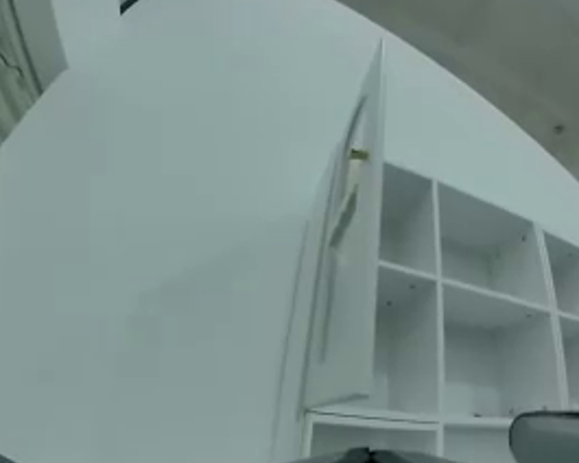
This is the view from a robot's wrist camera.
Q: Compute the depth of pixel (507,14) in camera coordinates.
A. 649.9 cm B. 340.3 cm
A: B. 340.3 cm
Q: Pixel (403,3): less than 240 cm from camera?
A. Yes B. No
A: B. No
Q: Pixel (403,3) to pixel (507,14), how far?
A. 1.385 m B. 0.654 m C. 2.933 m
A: A. 1.385 m
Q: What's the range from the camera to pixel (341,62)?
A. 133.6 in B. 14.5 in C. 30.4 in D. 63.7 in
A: D. 63.7 in
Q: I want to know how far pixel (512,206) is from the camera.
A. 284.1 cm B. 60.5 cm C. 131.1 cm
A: C. 131.1 cm
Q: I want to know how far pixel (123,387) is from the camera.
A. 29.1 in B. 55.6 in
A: A. 29.1 in
